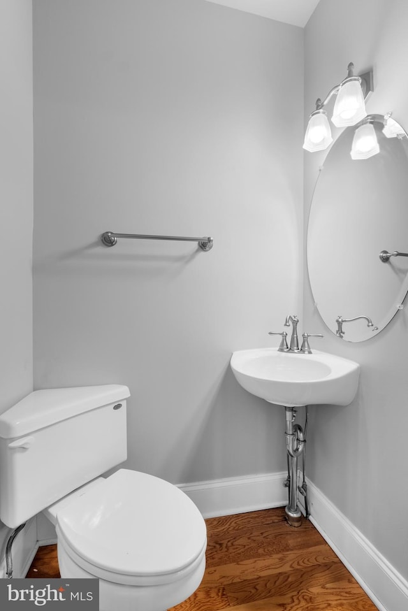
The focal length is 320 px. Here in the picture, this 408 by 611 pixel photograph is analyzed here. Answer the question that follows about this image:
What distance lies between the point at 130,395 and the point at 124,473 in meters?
0.33

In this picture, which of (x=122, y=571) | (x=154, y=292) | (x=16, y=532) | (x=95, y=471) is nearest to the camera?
(x=122, y=571)

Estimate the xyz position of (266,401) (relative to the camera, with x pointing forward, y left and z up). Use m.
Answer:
(1.63, -0.32, -0.49)

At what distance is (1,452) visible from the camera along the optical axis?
1004 millimetres

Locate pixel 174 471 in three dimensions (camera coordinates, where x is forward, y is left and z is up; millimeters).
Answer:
(1514, 141, -789)

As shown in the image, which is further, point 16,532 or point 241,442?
point 241,442

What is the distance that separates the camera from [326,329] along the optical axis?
1.48 m

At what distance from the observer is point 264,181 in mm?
1592

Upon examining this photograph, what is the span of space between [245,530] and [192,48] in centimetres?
224

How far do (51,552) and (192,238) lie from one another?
4.73 feet

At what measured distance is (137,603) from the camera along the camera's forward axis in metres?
0.78

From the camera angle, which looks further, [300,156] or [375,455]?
[300,156]

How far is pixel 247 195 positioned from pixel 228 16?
842 mm

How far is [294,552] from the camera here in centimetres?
134

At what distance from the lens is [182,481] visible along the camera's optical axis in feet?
5.00

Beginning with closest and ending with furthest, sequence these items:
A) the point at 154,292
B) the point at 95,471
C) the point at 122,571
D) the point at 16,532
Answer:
the point at 122,571, the point at 16,532, the point at 95,471, the point at 154,292

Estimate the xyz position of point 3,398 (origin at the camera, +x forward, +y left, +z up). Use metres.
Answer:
(1.07, 0.67, -0.31)

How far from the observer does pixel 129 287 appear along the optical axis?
143 cm

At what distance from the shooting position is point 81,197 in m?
1.37

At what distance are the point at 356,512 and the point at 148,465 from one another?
890mm

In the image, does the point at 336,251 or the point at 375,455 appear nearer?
the point at 375,455

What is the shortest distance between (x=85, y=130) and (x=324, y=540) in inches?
81.0

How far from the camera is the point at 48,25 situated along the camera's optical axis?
51.8 inches
